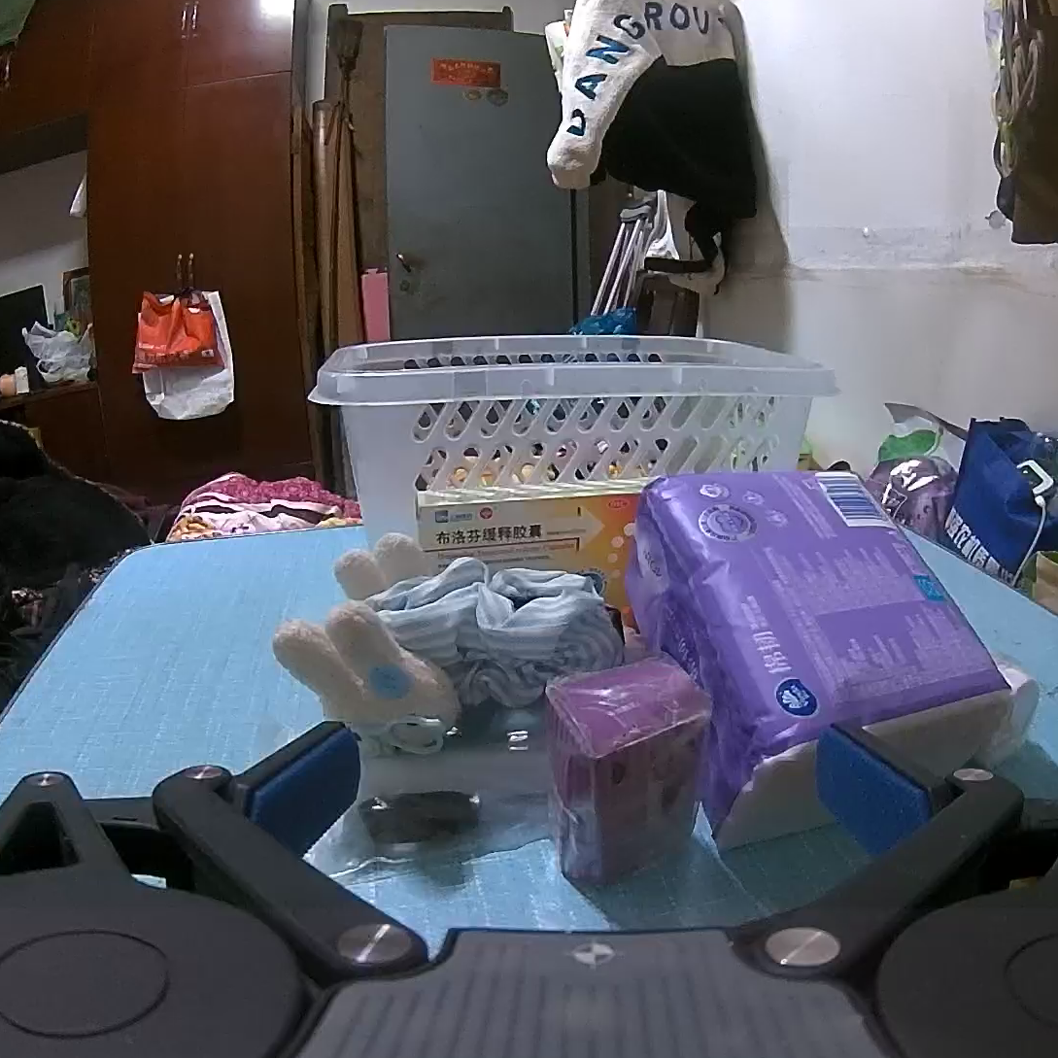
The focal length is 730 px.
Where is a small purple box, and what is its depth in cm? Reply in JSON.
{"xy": [624, 765], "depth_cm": 18.8}
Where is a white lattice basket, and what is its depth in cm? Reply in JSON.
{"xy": [577, 420], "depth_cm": 34.9}
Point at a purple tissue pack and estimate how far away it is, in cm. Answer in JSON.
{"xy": [808, 633], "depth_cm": 20.9}
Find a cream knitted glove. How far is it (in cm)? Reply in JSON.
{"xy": [363, 653], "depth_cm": 22.6}
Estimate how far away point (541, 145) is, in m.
2.471
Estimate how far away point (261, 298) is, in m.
2.135
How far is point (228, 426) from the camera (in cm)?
224.7
